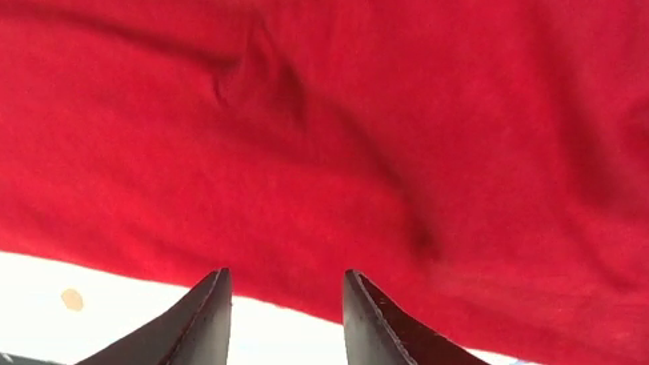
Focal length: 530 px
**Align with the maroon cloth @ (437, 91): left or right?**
right

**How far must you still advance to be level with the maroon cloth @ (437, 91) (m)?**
roughly 0.060 meters

